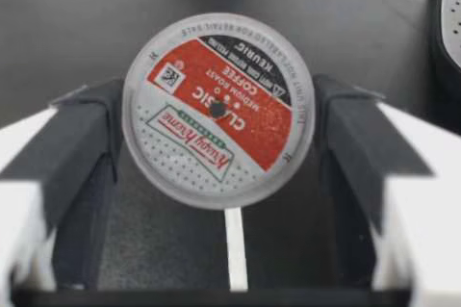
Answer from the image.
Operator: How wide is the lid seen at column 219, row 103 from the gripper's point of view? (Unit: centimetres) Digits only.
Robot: 3.8
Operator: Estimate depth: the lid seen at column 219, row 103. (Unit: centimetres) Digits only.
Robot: 12.0
